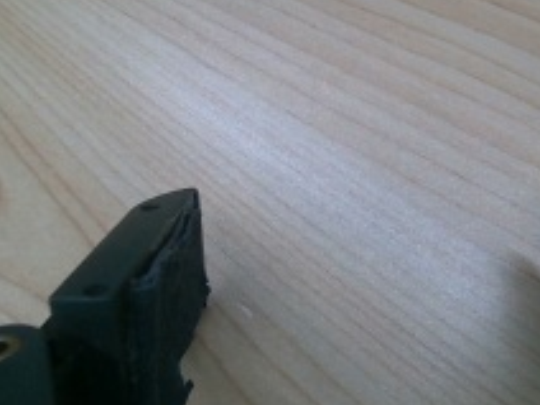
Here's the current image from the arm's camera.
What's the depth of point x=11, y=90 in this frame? 14.6 cm, roughly.
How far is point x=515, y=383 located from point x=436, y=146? That's roughly 5.4 cm.
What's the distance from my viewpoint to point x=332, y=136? 13.0 cm, roughly.
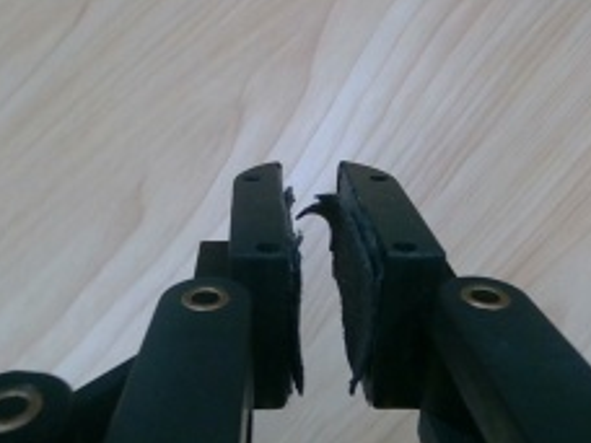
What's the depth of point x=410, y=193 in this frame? 18.9 cm, roughly.
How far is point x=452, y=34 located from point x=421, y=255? That's roughly 16.4 cm.
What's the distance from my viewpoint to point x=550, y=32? 21.4 cm, roughly.
